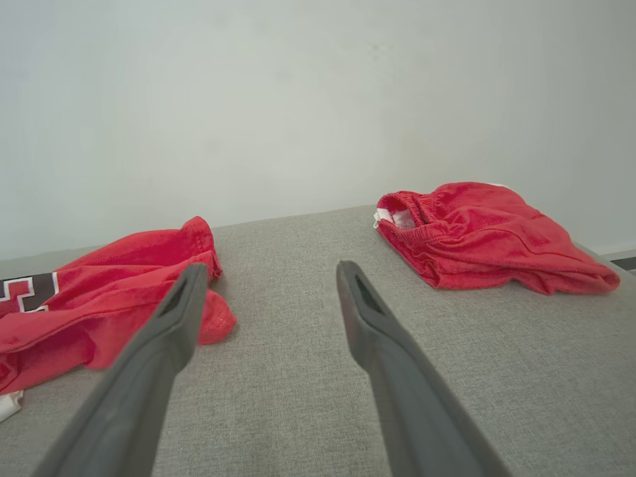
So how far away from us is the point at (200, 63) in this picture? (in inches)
Roughly 20.5 inches
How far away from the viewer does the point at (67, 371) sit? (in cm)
Roughly 21.5 centimeters
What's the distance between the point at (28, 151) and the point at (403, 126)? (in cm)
Roughly 66.7 centimeters
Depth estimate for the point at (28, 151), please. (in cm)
Roughly 52.3 centimeters
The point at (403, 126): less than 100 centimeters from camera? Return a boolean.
True
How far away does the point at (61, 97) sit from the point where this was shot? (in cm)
Roughly 50.2 centimeters
